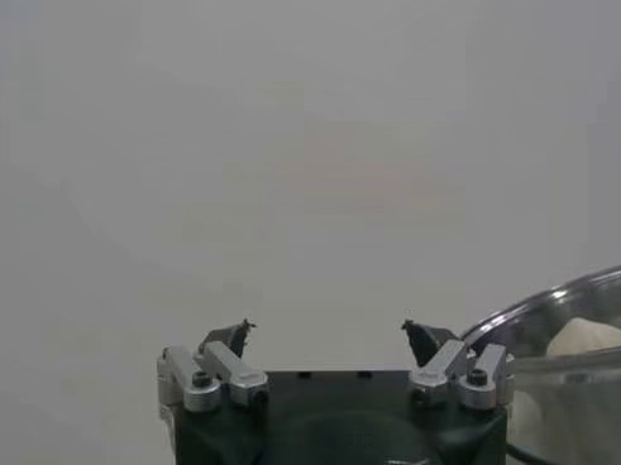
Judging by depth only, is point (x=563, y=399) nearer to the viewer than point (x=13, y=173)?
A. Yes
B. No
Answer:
A
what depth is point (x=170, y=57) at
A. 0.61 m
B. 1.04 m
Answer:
A
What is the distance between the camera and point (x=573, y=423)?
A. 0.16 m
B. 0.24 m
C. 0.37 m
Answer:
B
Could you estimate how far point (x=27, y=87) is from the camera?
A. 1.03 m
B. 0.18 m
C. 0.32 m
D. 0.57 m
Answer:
D
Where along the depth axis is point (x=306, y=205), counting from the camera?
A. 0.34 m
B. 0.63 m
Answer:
B
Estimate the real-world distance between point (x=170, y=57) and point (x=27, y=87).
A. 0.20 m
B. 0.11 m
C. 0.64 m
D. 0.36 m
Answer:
A
